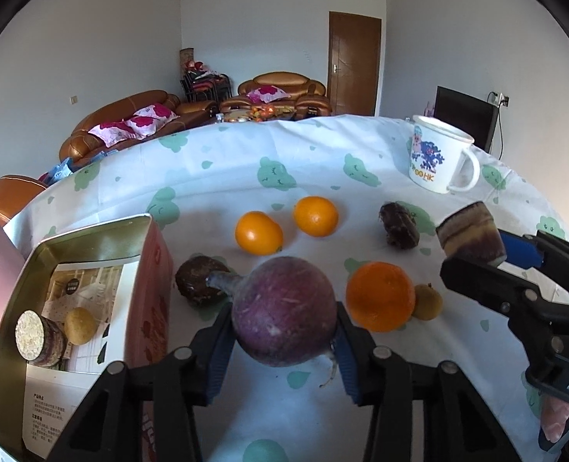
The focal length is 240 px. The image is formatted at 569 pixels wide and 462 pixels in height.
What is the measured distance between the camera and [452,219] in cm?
10.0

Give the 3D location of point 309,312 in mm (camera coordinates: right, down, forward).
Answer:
(9, 29, 82)

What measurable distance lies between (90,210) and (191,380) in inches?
10.62

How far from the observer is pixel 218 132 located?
0.943 feet

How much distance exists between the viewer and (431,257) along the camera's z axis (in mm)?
191

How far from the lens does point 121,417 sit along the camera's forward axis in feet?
0.127

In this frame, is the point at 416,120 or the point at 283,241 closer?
the point at 283,241

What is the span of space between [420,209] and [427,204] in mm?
29

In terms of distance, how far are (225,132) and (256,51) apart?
412.5cm

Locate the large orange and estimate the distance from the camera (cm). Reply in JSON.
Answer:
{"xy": [380, 296], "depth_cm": 12.5}

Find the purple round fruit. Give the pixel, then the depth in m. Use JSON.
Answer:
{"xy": [285, 310], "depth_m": 0.080}

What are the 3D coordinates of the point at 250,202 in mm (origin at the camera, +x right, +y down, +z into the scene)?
(-36, -31, 251)

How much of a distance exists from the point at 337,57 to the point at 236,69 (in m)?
1.726

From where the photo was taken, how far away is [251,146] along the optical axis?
295 mm

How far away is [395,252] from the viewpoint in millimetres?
197

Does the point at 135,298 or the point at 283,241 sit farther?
the point at 283,241

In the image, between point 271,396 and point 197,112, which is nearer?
point 271,396

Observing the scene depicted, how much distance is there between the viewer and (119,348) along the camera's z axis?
120 millimetres

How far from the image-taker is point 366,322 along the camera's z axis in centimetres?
12.7
